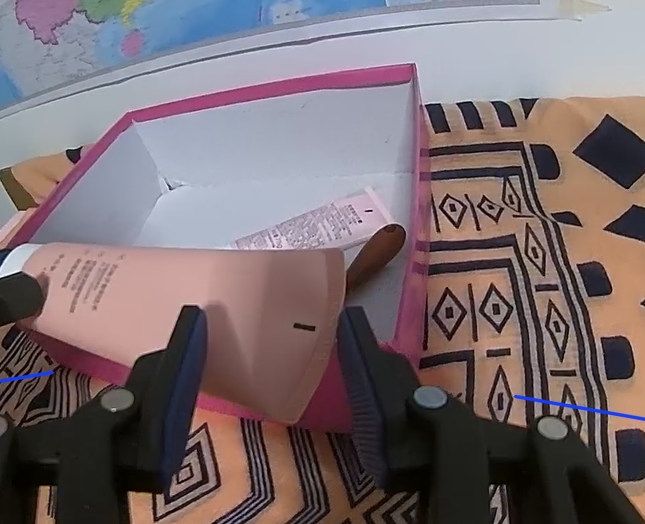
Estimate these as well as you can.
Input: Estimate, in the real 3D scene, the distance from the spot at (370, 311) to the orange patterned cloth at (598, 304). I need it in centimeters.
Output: 15.8
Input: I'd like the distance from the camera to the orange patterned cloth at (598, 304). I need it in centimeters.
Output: 24.1
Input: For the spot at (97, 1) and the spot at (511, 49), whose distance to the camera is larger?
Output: spot at (97, 1)
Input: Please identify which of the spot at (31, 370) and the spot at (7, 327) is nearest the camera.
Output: spot at (31, 370)
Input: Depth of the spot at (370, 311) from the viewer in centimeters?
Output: 28.4
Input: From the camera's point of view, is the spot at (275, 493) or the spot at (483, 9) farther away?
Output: spot at (483, 9)
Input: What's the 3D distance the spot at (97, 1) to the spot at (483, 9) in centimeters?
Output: 38.8
